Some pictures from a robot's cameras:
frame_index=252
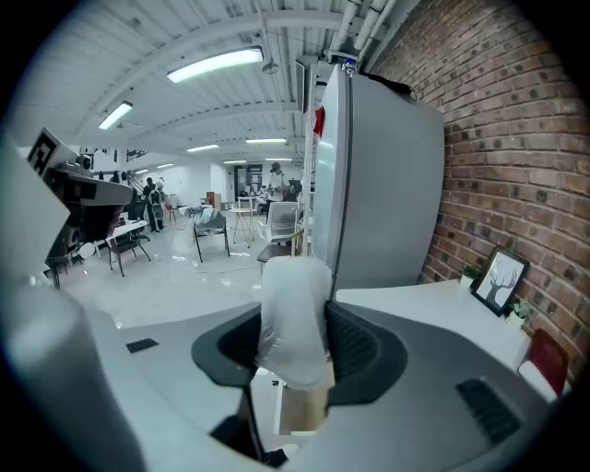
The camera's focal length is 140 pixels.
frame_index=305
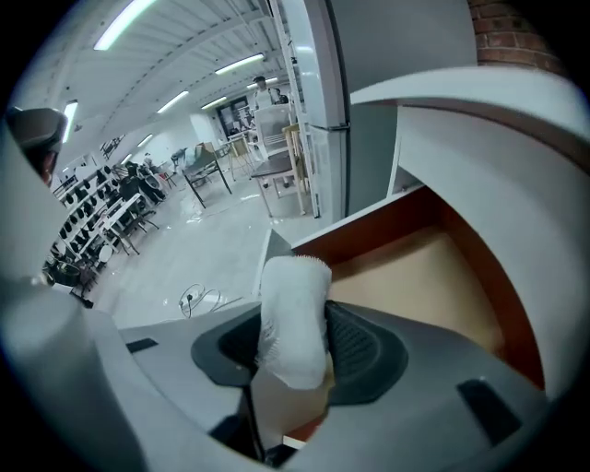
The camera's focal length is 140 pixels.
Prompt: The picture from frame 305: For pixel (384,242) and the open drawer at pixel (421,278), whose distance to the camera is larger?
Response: pixel (384,242)

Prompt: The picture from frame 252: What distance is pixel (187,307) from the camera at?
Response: approximately 1.08 m

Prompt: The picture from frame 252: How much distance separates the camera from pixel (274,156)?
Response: approximately 3.72 m

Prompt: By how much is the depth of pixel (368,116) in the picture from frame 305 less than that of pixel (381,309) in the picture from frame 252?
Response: 0.06 m

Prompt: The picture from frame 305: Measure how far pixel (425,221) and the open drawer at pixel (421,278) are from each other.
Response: approximately 0.10 m

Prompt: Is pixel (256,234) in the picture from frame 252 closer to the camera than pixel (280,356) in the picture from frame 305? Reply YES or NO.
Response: NO

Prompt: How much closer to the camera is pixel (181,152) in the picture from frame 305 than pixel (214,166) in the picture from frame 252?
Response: 2.57 m

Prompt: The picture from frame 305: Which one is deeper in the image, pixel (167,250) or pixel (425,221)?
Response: pixel (167,250)

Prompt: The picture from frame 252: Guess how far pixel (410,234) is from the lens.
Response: approximately 0.52 m

